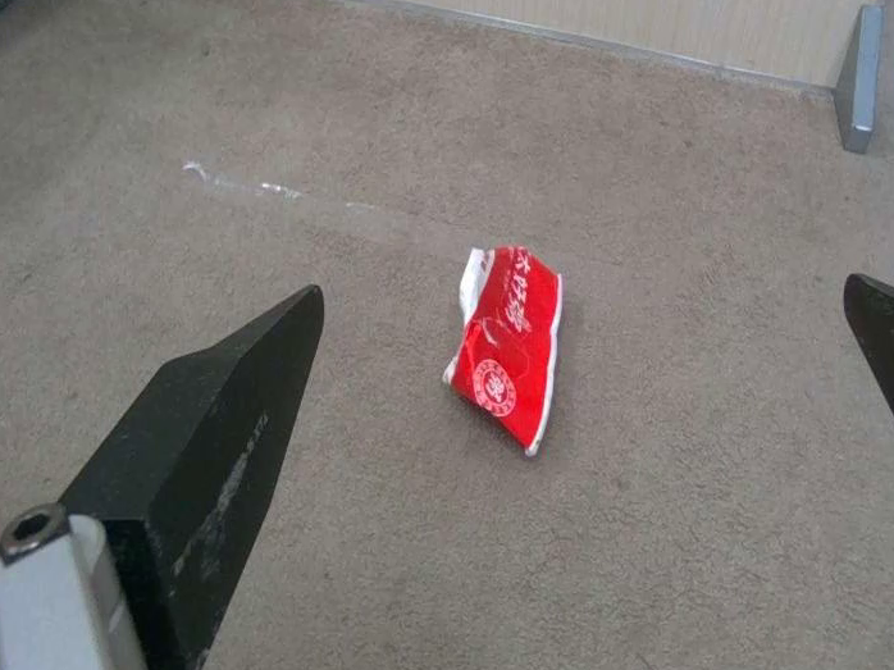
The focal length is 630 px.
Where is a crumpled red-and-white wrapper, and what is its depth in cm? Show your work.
Pixel: (507, 345)
Edges: (493, 418), (521, 247)
Size in the image = √((521 − 493)² + (418 − 247)²) = 173 px
Physical size ≈ 15.1 cm
Distance from the camera = focal length × physical size / size in the image = 630 × 15.1 / 173 = 55.0 cm
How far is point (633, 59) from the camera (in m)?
0.969
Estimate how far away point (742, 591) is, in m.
0.466
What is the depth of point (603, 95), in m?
0.892
